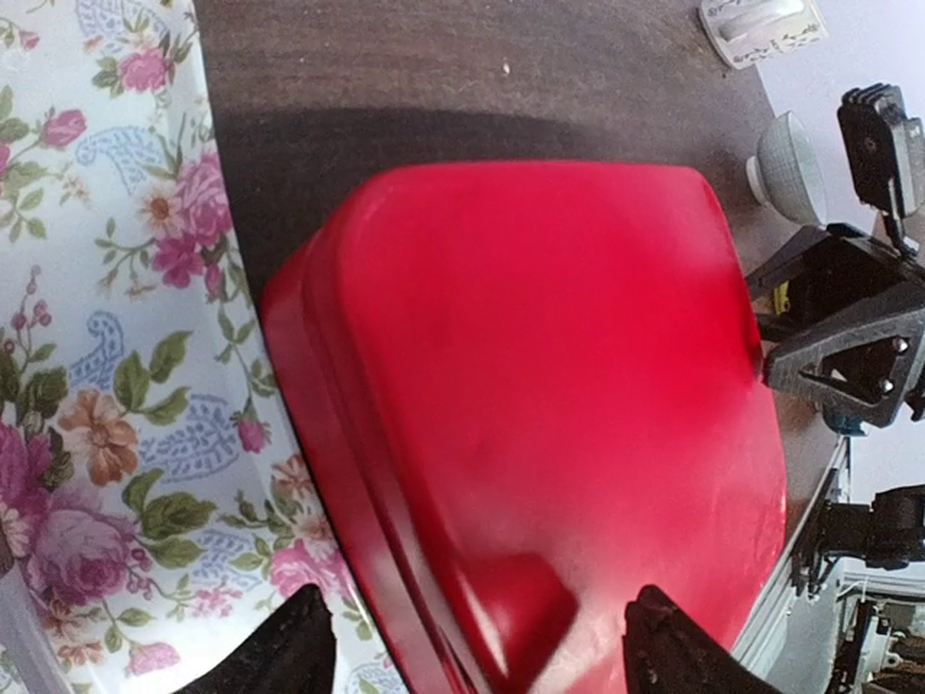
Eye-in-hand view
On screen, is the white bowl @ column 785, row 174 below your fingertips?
no
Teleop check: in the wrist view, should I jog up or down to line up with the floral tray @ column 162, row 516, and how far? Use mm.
4 up
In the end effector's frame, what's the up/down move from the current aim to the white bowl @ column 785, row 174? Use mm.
92 up
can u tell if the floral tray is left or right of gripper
left
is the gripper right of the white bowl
no
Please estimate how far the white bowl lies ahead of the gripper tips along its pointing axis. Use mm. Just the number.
310
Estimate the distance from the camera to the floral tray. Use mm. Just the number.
108
